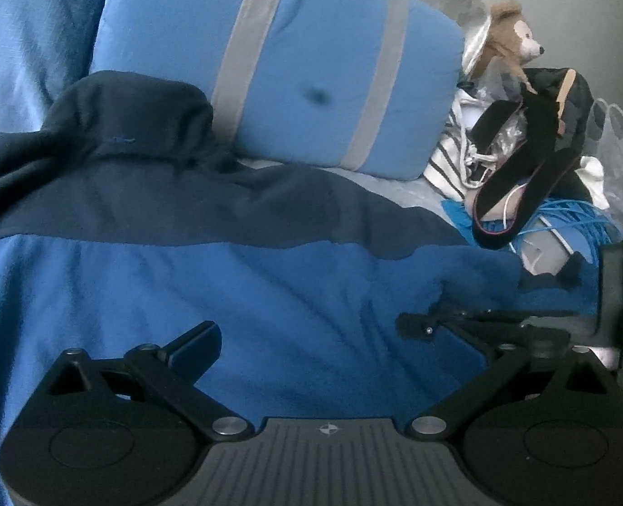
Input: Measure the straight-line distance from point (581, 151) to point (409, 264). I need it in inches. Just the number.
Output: 35.9
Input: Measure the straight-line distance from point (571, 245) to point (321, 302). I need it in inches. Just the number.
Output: 20.5
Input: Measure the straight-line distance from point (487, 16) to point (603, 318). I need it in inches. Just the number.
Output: 31.3
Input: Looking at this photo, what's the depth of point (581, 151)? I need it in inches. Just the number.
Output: 30.4
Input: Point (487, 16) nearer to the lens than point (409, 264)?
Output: No.
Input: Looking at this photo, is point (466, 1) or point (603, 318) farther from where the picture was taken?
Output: point (466, 1)
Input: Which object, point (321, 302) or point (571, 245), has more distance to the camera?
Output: point (571, 245)
